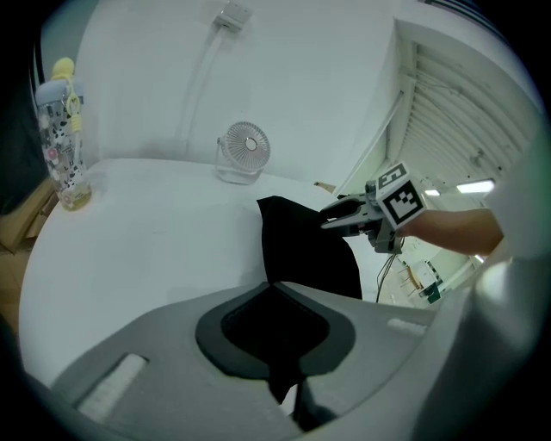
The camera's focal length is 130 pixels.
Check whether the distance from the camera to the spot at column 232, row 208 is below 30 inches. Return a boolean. True
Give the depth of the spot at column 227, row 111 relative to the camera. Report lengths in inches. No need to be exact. About 14 inches.
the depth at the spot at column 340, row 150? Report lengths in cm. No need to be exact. About 102 centimeters.
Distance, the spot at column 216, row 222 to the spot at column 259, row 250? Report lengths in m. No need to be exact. About 0.10 meters.
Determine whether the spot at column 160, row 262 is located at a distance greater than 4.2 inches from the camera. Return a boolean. True
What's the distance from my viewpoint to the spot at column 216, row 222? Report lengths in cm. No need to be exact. About 24 centimeters.
